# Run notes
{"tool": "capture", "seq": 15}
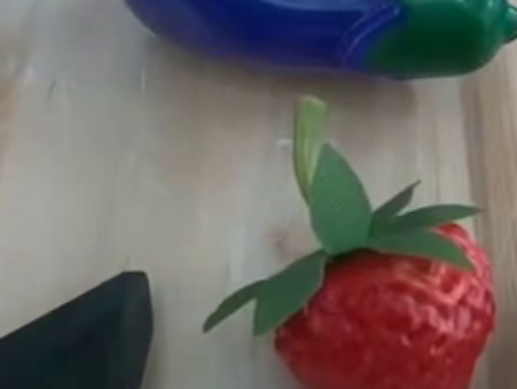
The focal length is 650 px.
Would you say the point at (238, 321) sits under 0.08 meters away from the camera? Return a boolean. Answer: false
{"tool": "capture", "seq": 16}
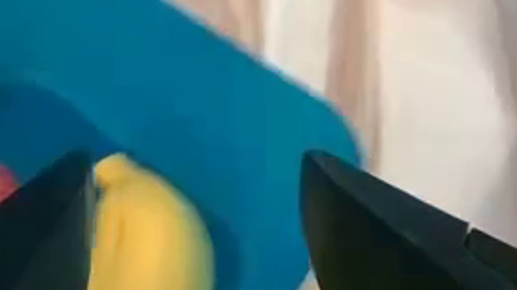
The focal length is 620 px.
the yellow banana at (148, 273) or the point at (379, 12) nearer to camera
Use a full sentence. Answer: Looking at the yellow banana at (148, 273) and the point at (379, 12), the camera sits closer to the yellow banana at (148, 273).
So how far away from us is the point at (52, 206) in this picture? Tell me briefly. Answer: The depth of the point at (52, 206) is 0.079 meters.
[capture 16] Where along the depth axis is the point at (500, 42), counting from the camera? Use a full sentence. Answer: The point at (500, 42) has a depth from the camera of 0.266 meters.
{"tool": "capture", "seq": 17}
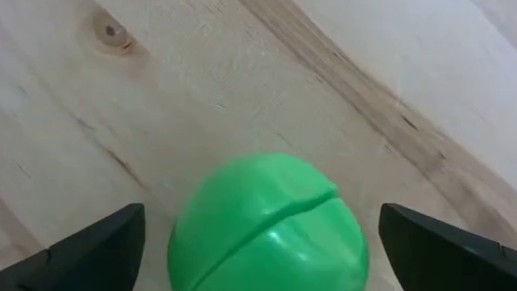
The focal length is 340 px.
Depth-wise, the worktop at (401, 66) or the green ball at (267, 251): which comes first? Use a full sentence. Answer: Between the worktop at (401, 66) and the green ball at (267, 251), the lens is nearest to the green ball.
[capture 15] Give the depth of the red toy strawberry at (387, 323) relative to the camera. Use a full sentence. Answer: The depth of the red toy strawberry at (387, 323) is 0.084 meters.
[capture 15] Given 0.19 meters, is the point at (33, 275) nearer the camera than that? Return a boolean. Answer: true
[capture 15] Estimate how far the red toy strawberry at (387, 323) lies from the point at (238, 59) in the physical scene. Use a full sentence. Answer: The straight-line distance between the point at (238, 59) and the red toy strawberry at (387, 323) is 0.060 meters.
